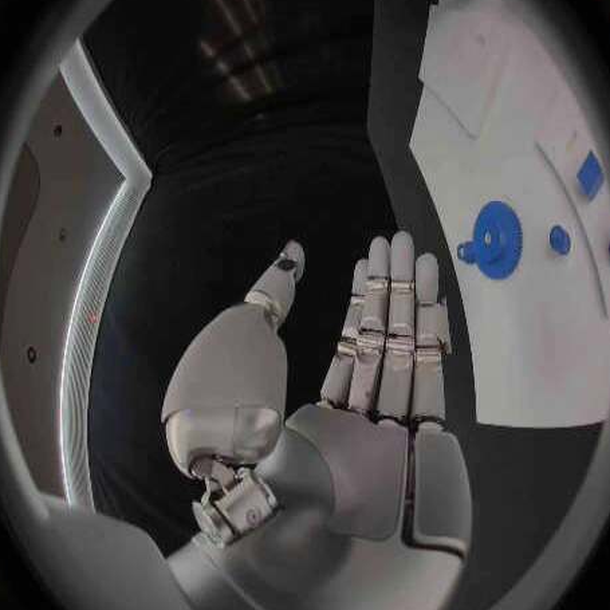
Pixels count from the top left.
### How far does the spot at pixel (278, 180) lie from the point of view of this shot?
Around 84.0 centimetres

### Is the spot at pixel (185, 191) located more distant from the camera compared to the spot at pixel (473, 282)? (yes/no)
Yes

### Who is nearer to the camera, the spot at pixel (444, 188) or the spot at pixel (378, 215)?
The spot at pixel (444, 188)

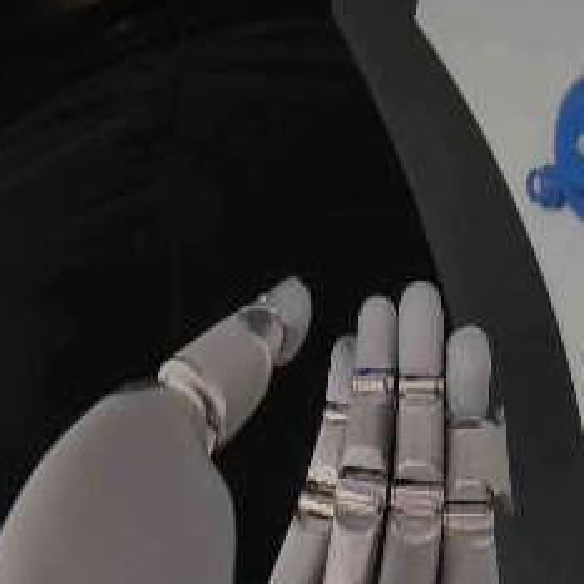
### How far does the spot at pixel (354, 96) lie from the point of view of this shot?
Around 87.4 centimetres

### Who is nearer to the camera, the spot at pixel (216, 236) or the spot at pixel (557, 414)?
The spot at pixel (557, 414)

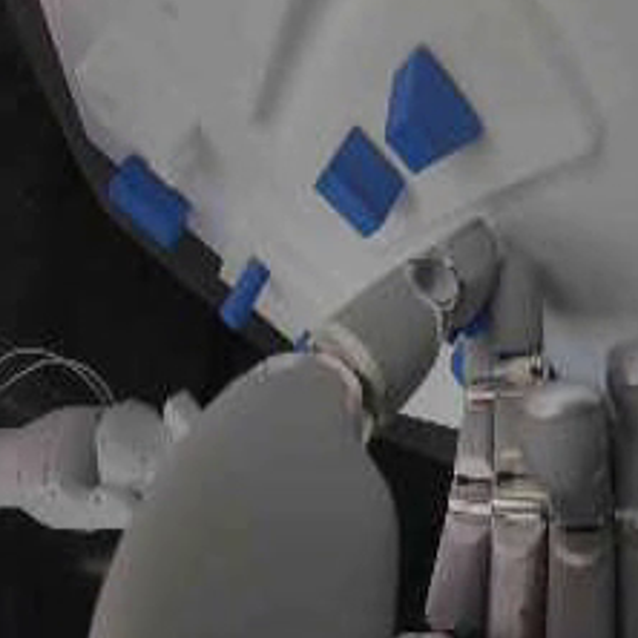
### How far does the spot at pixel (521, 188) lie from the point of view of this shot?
Around 10.6 centimetres

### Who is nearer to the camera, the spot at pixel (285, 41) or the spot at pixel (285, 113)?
The spot at pixel (285, 41)

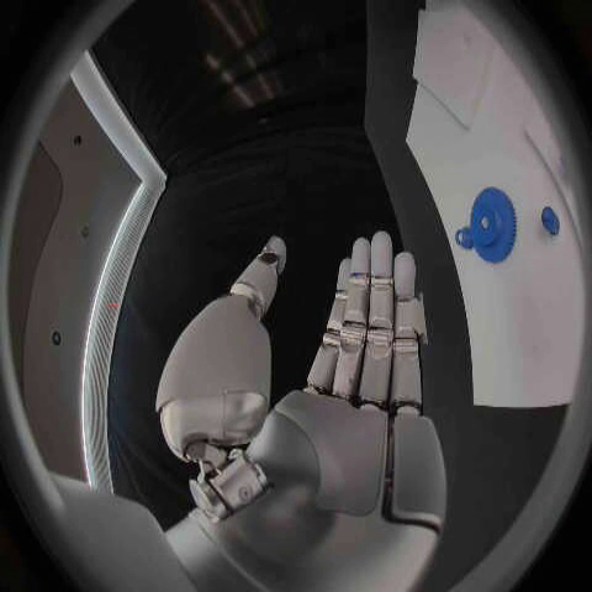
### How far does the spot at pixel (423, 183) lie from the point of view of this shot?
Around 21.2 centimetres

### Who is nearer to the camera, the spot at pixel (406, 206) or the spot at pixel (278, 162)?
The spot at pixel (406, 206)

